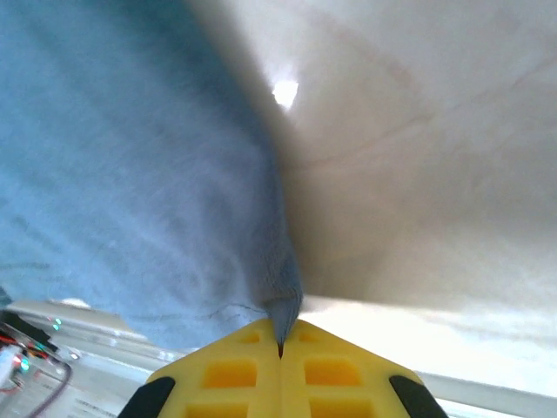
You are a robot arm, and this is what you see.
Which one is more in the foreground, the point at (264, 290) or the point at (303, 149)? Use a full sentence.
When the point at (264, 290) and the point at (303, 149) are compared by distance to the camera, the closer is the point at (303, 149).
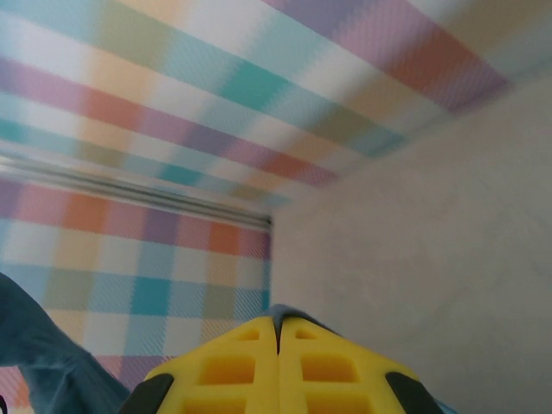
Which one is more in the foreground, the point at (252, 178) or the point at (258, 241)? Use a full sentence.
When the point at (252, 178) and the point at (258, 241) are compared by distance to the camera, the closer is the point at (252, 178).
